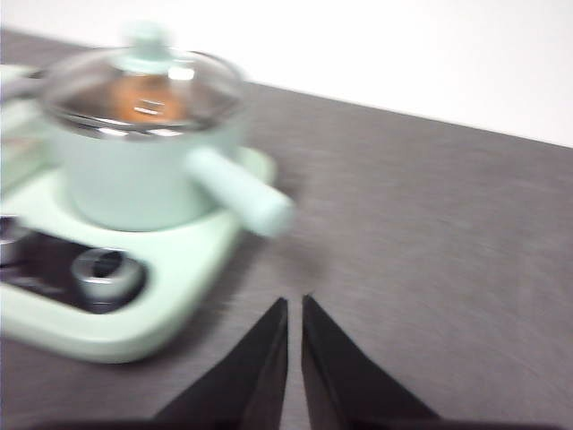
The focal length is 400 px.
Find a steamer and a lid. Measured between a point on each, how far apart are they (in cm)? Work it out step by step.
Steamer: at (143, 171), depth ≈ 28.4 cm
Lid: at (143, 81), depth ≈ 29.3 cm
Difference in the image plane ≈ 6.6 cm
Depth difference = 29.3 − 28.4 = 0.9 cm
Distance = √(difference in the image plane² + depth difference²) = √(6.6² + 0.9²) = 6.7 cm
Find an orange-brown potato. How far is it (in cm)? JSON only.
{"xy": [147, 98], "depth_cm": 28.1}
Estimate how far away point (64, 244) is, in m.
0.294
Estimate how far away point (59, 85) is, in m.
0.305
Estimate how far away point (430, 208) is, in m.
0.480
